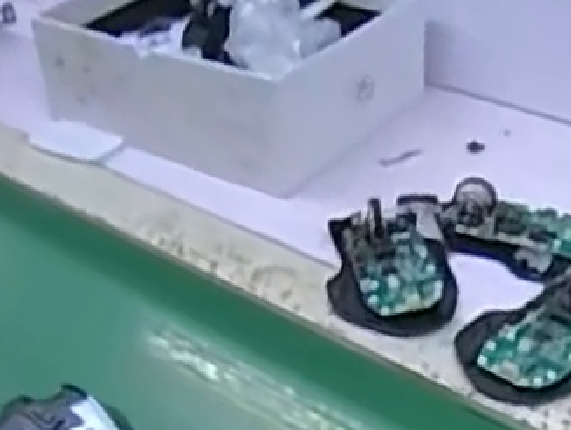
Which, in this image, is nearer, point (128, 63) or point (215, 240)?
point (215, 240)

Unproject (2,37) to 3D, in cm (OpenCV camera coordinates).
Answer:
(-27.0, -16.9, 103.4)

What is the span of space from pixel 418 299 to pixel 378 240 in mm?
64

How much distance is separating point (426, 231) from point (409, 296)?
0.08 meters

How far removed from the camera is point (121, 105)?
2.666 ft

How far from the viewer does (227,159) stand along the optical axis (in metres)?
0.77

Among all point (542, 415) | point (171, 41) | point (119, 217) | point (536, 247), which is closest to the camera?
point (542, 415)

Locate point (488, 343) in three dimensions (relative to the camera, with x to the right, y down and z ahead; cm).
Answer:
(10.8, 6.9, 59.1)

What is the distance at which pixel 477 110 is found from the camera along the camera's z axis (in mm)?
831

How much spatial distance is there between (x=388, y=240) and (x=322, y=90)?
0.14 m

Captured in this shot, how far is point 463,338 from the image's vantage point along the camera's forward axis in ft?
1.98

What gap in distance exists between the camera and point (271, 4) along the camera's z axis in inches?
30.22

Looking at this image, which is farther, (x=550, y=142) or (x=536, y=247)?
(x=550, y=142)

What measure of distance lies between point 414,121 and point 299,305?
8.86 inches

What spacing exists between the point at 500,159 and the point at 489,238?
0.11 meters

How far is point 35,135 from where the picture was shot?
0.83 metres

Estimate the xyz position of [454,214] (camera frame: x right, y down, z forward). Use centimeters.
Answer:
(10.7, 0.0, 70.0)

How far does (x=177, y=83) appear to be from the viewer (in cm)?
78.8

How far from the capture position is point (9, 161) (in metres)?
0.81

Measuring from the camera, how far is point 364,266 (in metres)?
0.65

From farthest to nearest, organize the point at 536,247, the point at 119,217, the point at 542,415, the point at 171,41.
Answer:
1. the point at 171,41
2. the point at 119,217
3. the point at 536,247
4. the point at 542,415

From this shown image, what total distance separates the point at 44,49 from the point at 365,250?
0.32m

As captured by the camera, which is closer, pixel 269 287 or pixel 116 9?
pixel 269 287
